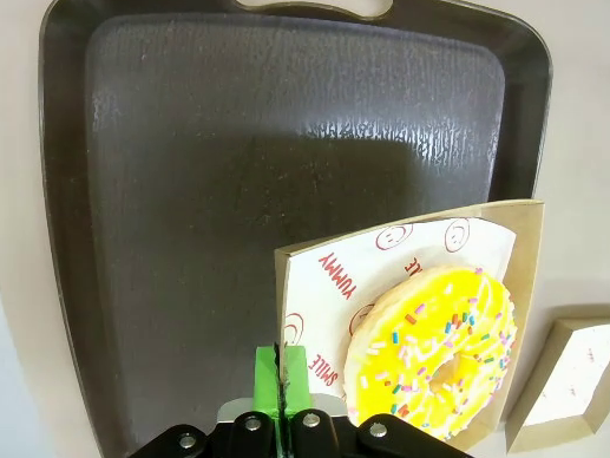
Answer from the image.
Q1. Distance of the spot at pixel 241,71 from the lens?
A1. 22.4 cm

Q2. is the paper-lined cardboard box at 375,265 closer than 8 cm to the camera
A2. nope

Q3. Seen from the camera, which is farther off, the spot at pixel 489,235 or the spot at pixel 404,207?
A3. the spot at pixel 404,207

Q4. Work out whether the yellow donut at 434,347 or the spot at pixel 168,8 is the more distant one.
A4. the spot at pixel 168,8

